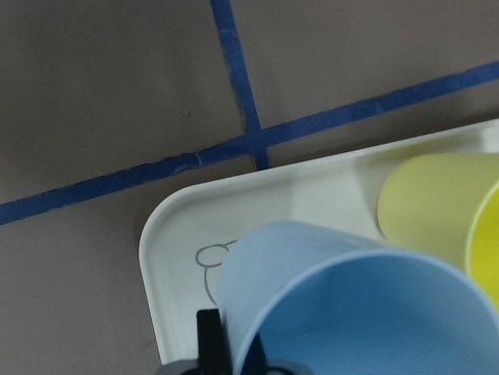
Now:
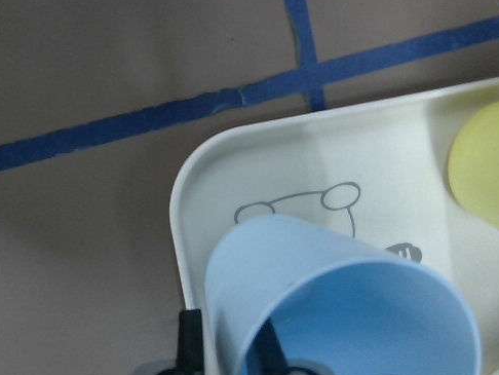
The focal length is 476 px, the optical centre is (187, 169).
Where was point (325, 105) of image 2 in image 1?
[270, 164]
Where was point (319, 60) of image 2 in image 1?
[262, 127]
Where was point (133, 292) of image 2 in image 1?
[114, 320]
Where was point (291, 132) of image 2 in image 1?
[240, 186]
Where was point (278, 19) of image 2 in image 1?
[226, 96]
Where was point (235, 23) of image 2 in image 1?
[191, 101]
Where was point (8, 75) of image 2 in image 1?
[11, 149]
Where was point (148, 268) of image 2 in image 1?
[125, 300]
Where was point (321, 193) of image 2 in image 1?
hidden
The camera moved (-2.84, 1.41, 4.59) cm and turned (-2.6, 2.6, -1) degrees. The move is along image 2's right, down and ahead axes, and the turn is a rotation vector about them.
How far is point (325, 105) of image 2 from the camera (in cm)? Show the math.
Match in image 1: (270, 164)
Lens distortion: small
With the camera's turn undone = (270, 164) rotated by (2.6, -2.6, 1) degrees = (248, 144)
Parallax in x = 248 - 325 = -77 px
Pixels from centre = 248 - 187 = 61 px
Depth = (focal length · move right - pixels from centre · move ahead) / parallax = (476 · (-2.84) - 61 · 4.59) / (-77) = (-1351.84 - 279.99) / (-77) = -1631.83 / (-77) = 21.2 cm
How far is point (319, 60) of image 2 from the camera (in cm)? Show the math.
Match in image 1: (262, 127)
Lens distortion: small
With the camera's turn undone = (262, 127) rotated by (2.6, -2.6, 1) degrees = (241, 107)
Parallax in x = 241 - 319 = -78 px
Pixels from centre = 241 - 187 = 54 px
Depth = (focal length · move right - pixels from centre · move ahead) / parallax = (476 · (-2.84) - 54 · 4.59) / (-78) = (-1351.84 - 247.86) / (-78) = -1599.7 / (-78) = 20.5 cm
